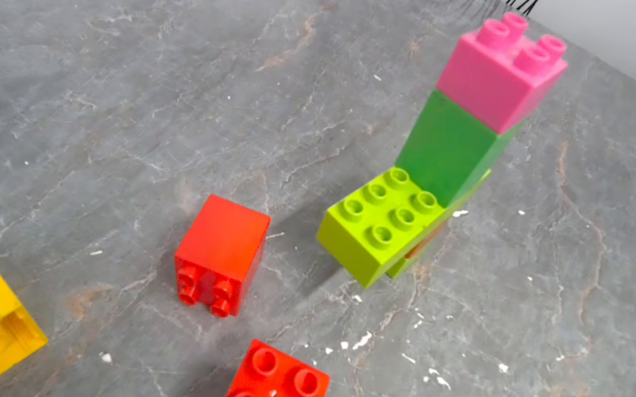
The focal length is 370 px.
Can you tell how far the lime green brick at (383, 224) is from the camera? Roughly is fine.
16 cm.

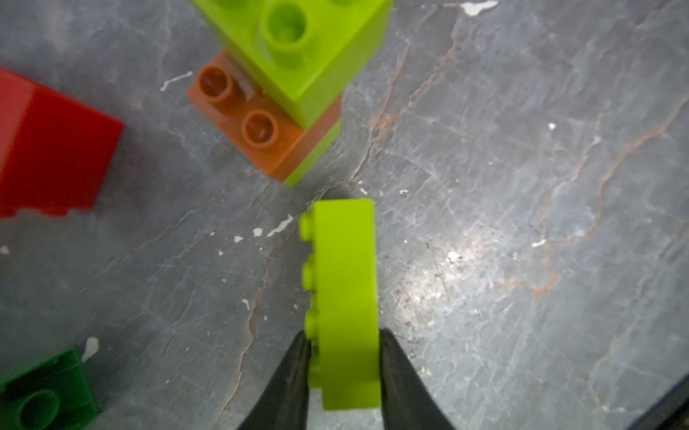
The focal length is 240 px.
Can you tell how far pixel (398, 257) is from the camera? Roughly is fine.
11 cm.

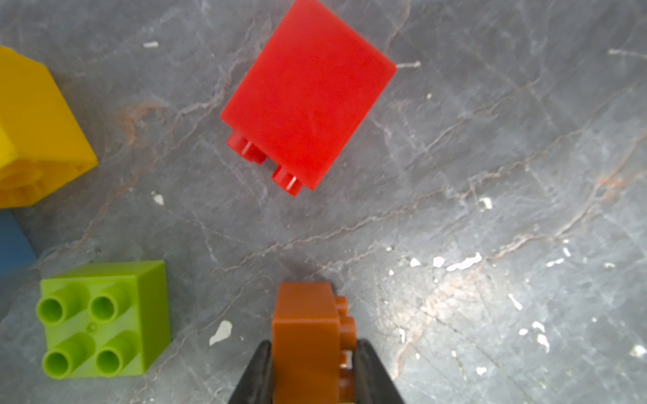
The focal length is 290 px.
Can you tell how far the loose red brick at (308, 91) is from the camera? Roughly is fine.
8 cm.

